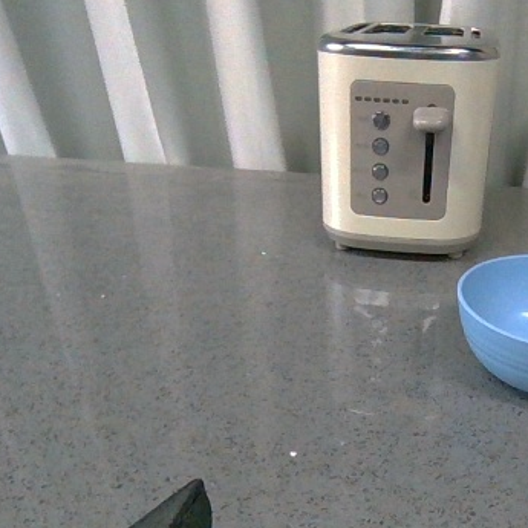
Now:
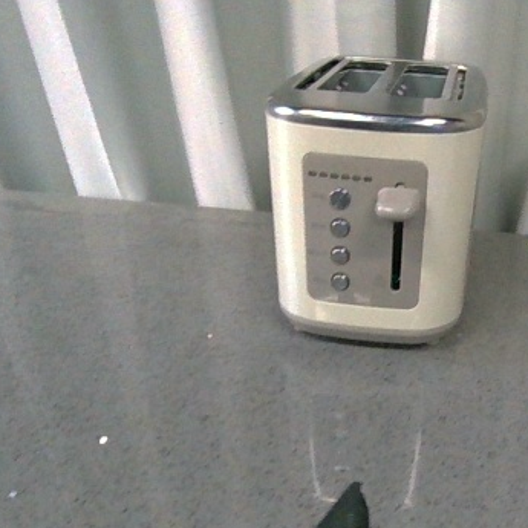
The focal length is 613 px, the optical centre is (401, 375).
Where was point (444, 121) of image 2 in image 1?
[468, 51]
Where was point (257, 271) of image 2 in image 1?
[296, 213]
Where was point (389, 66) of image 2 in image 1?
[412, 31]
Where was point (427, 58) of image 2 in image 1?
[444, 24]
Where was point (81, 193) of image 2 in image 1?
[130, 160]
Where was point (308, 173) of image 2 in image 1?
[354, 98]
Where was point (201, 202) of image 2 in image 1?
[238, 165]
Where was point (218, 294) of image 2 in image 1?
[264, 228]
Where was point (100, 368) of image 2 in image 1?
[173, 273]
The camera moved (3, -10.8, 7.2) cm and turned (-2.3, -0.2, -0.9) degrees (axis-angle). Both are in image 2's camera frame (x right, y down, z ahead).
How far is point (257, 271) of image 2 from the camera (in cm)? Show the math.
Same point in image 1: (296, 213)
Lens distortion: small
Corrected for the turn = (296, 213) rotated by (2.3, 0.2, 0.9) degrees = (300, 185)
Disparity in y = 185 - 271 = -86 px
Pixels from centre = 185 - 375 = -190 px
Depth = (focal length * move down - pixels from centre * move ahead) / disparity = (613 * (-10.8) - (-190) * 7.2) / (-86) = (-6620.4 - (-1368)) / (-86) = -5252.4 / (-86) = 61.1 cm
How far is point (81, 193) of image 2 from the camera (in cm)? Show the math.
Same point in image 1: (130, 160)
Lens distortion: small
Corrected for the turn = (130, 160) rotated by (2.3, 0.2, 0.9) degrees = (132, 128)
Disparity in y = 128 - 193 = -65 px
Pixels from centre = 128 - 375 = -247 px
Depth = (focal length * move down - pixels from centre * move ahead) / disparity = (613 * (-10.8) - (-247) * 7.2) / (-65) = (-6620.4 - (-1778.4)) / (-65) = -4842 / (-65) = 74.5 cm
